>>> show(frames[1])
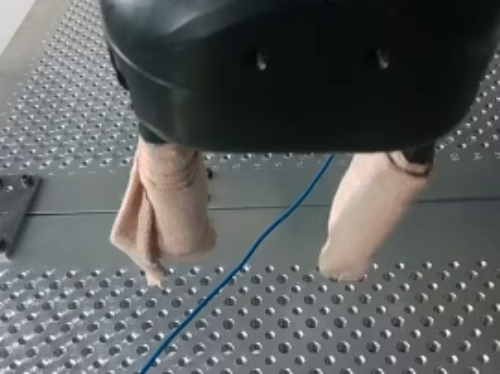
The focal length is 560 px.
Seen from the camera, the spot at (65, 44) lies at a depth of 73.0 centimetres.
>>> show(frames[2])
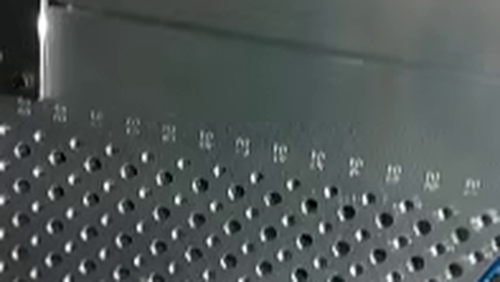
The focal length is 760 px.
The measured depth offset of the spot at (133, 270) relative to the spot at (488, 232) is 5.7 centimetres.
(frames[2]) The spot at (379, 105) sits 37.7 centimetres from the camera.
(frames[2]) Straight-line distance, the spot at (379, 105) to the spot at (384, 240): 7.1 centimetres.
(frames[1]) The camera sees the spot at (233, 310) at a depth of 41.1 centimetres.
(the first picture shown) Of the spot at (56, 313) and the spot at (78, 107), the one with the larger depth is the spot at (78, 107).
